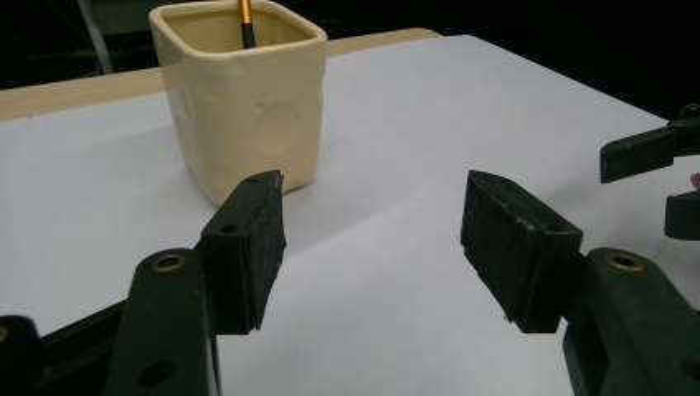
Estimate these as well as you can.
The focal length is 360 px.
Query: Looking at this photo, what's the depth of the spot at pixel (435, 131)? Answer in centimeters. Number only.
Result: 35.2
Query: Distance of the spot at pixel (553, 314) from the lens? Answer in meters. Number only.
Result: 0.079
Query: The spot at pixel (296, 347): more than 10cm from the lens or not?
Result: Yes.
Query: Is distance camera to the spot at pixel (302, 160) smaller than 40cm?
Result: Yes.
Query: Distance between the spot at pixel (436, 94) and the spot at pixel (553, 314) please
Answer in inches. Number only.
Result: 14.4
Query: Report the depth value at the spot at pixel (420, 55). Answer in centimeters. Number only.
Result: 49.3
